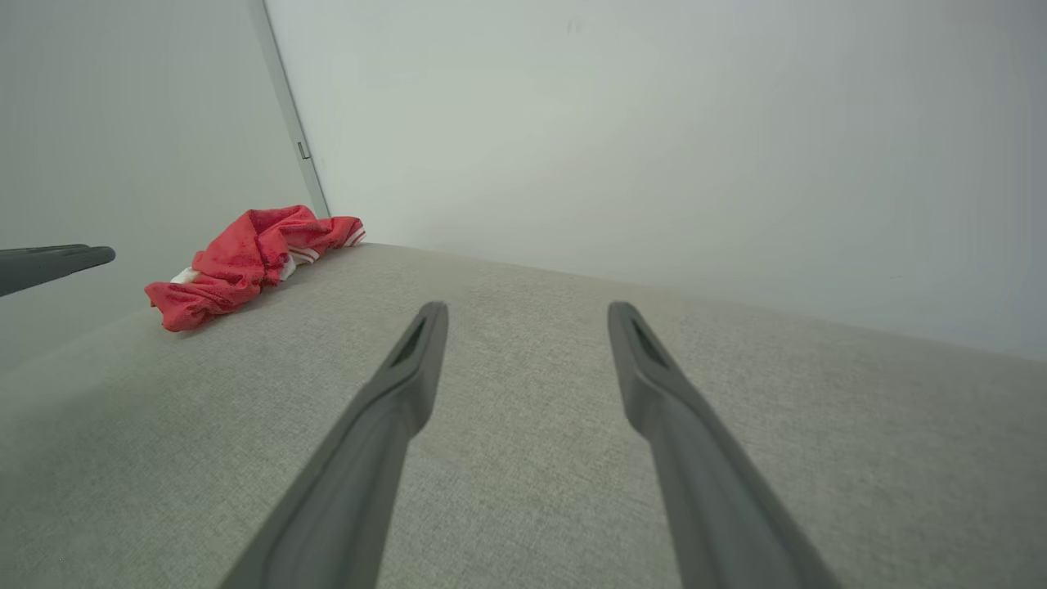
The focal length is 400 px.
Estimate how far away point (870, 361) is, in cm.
26.7
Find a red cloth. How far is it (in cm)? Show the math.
Location: (245, 256)
Edges: (157, 307), (316, 219)
Apparent size = √((316 - 157)² + (307 - 219)²) = 182 px
Actual size ≈ 18.4 cm
Depth = focal length · actual size / apparent size = 400 · 18.4 / 182 = 40.4 cm
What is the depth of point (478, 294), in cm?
38.6
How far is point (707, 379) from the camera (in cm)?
25.4
